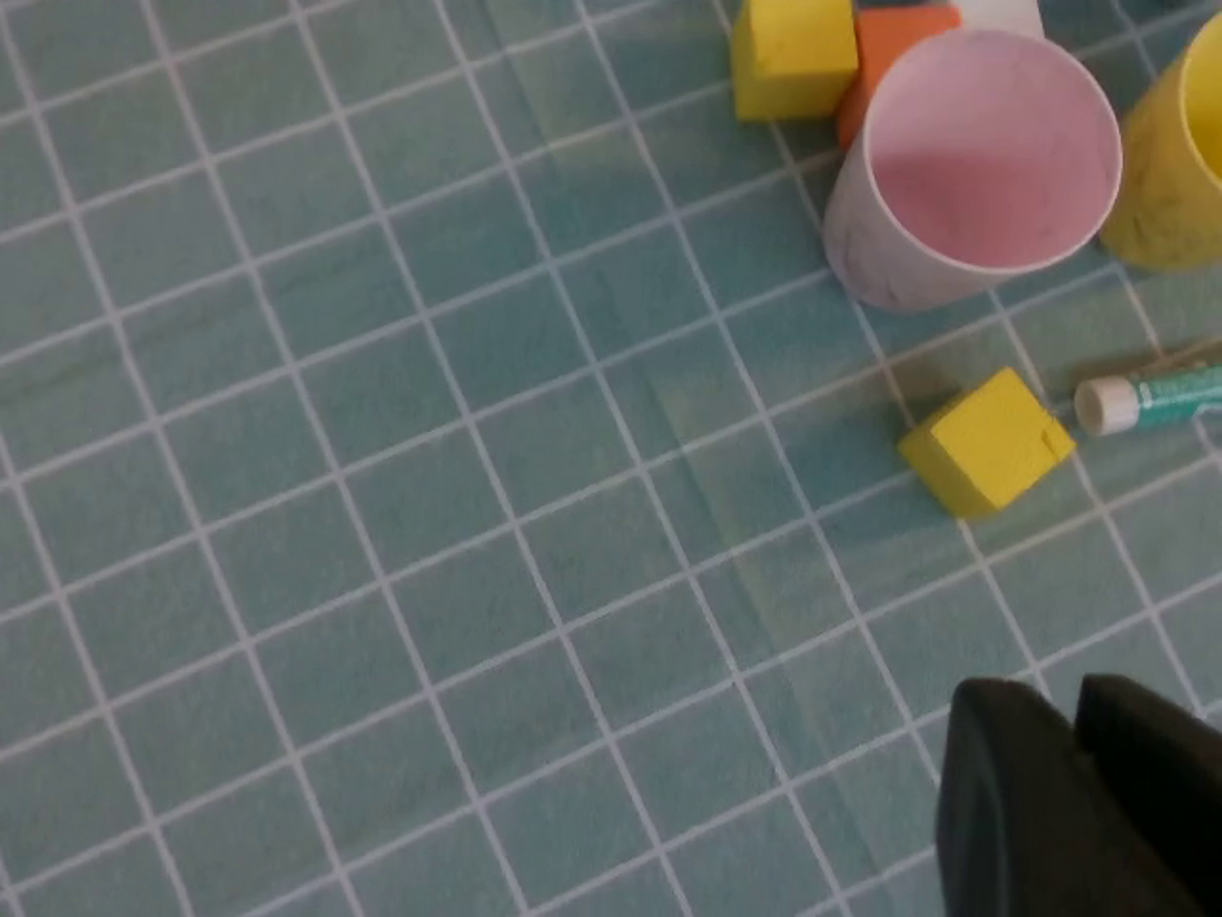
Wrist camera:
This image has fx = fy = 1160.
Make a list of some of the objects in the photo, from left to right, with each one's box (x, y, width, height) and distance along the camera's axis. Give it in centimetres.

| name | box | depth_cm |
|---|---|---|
| yellow cube | [731, 0, 126, 120] | 38.9 |
| pink cup | [823, 29, 298, 282] | 39.6 |
| orange block | [836, 6, 124, 145] | 39.2 |
| yellow cube | [899, 369, 176, 149] | 37.5 |
| teal tube | [1075, 365, 147, 71] | 39.9 |
| yellow cup | [1100, 13, 122, 258] | 37.7 |

